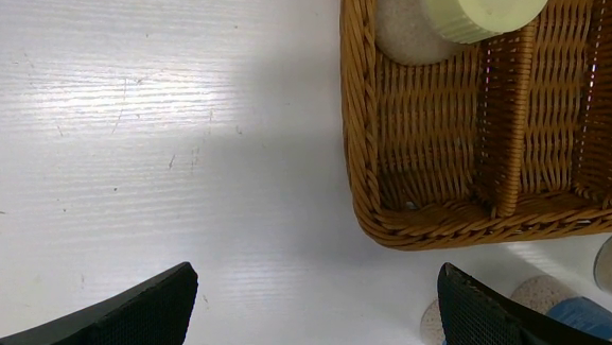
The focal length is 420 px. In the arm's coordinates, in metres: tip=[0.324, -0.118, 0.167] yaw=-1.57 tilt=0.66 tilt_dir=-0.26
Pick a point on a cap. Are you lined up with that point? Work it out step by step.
Cap: pixel (473, 2)
Spot straight below the gripper: (280, 192)
Error right in the picture ~ 0.072 m
Error up in the picture ~ 0.099 m
Picture right, in the arm's axes = (cos(yaw), sin(yaw)) = (cos(-1.57), sin(-1.57)) = (0.001, -1.000)
Picture up, in the arm's axes = (-sin(yaw), cos(yaw)) = (1.000, 0.001)
Move = error right * picture right + error up * picture up = 0.072 * (0.001, -1.000) + 0.099 * (1.000, 0.001) = (0.099, -0.072) m
New position = tip + move = (0.324, -0.118) + (0.099, -0.072) = (0.423, -0.190) m
Distance to move = sqrt(0.099**2 + (-0.072)**2) = 0.122 m
Lined up (within 0.02 m)? 0.122 >= 0.02, so no
